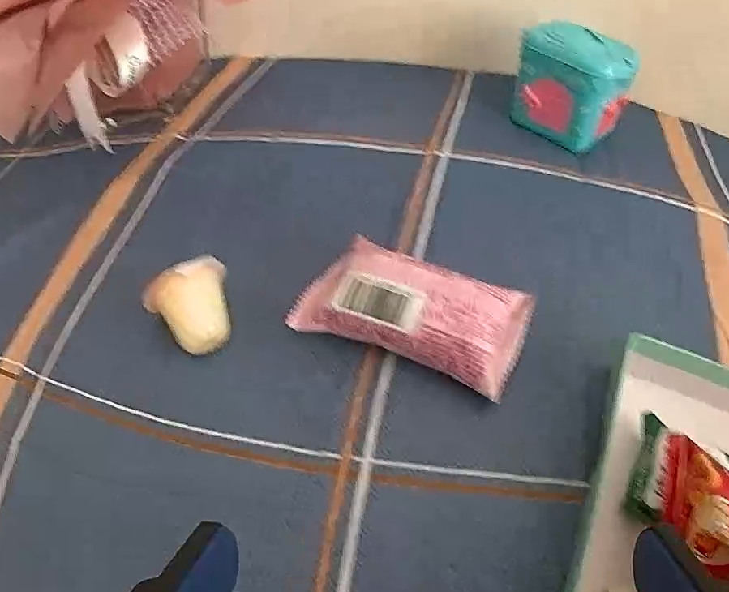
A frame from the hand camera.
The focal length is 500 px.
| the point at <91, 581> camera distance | 180 millimetres. |
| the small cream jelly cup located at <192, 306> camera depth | 241 millimetres. |
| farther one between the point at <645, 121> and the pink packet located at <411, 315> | The point at <645, 121>. |
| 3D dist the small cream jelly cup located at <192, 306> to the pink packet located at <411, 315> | 109 millimetres. |
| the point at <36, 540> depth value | 191 millimetres. |
